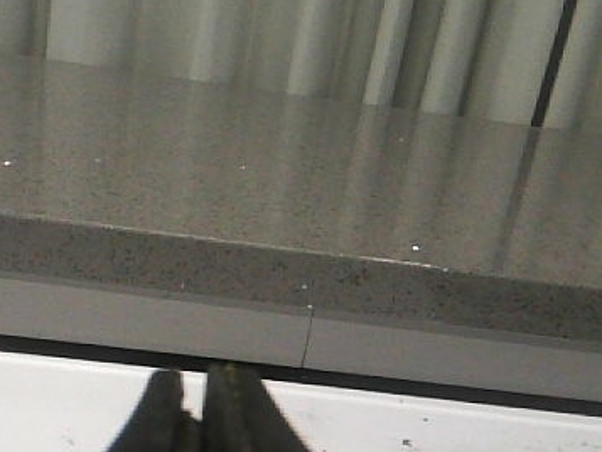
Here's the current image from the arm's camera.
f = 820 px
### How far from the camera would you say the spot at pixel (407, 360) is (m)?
0.567 m

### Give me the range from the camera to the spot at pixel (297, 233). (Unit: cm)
55.7 cm

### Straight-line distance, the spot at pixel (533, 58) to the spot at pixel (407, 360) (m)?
0.726 m

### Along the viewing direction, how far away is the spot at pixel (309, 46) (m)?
1.129 m

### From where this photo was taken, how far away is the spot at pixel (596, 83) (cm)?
121.5 cm

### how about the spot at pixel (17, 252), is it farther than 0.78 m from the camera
no

